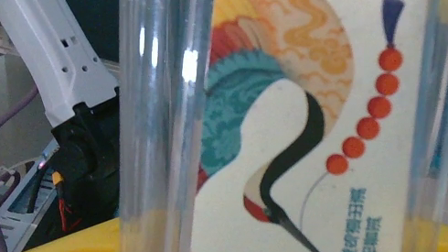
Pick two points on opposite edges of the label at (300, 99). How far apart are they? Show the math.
True size ≈ 3.5 cm
Endpoints: (207, 91), (415, 111)
Size in the image = √((415 − 207)² + (111 − 91)²) = 209 px
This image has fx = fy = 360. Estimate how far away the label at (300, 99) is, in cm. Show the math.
Distance from the camera = focal length × true size / size in the image = 360 × 3.5 / 209 = 6.0 cm
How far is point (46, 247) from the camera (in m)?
0.069
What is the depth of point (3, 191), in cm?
41.4
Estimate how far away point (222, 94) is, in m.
0.058
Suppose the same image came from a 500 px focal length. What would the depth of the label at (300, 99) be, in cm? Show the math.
Distance from the camera = focal length × true size / size in the image = 500 × 3.5 / 209 = 8.4 cm
